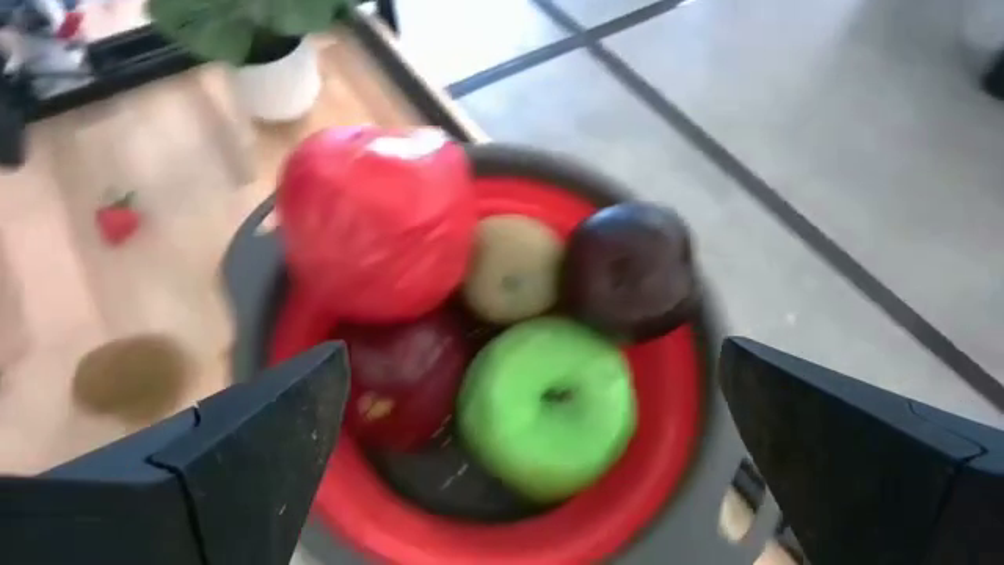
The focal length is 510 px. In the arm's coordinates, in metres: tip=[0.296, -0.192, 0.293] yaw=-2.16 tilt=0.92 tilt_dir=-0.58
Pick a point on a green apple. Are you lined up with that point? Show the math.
Green apple: pixel (546, 397)
Going straight down, the gripper lands at: (527, 471)
Error right in the image ≈ 0.008 m
Error up in the image ≈ 0.027 m
Image right, in the arm's axes = (cos(yaw), sin(yaw)) = (cos(-2.16), sin(-2.16)) = (-0.556, -0.831)
Image up, in the arm's axes = (-sin(yaw), cos(yaw)) = (0.831, -0.556)
Move = error right · image right + error up · image up = 0.008 · (-0.556, -0.831) + 0.027 · (0.831, -0.556) = (0.018, -0.022) m
Target = tip + move = (0.296, -0.192) + (0.018, -0.022) = (0.314, -0.214) m
Length of the move = √(0.018² + (-0.022)²) = 0.028 m
Lined up (within 0.02 m)? 0.028 ≥ 0.02, so no
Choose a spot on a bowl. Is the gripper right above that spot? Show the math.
Bowl: pixel (667, 410)
Going straight down, the gripper lands at: (527, 471)
Error right in the image ≈ 0.062 m
Error up in the image ≈ 0.027 m
Image right, in the arm's axes = (cos(yaw), sin(yaw)) = (cos(-2.16), sin(-2.16)) = (-0.556, -0.831)
Image up, in the arm's axes = (-sin(yaw), cos(yaw)) = (0.831, -0.556)
Move = error right · image right + error up · image up = 0.062 · (-0.556, -0.831) + 0.027 · (0.831, -0.556) = (-0.012, -0.067) m
Target = tip + move = (0.296, -0.192) + (-0.012, -0.067) = (0.284, -0.259) m
Length of the move = √((-0.012)² + (-0.067)²) = 0.068 m
Lined up (within 0.02 m)? 0.068 ≥ 0.02, so no
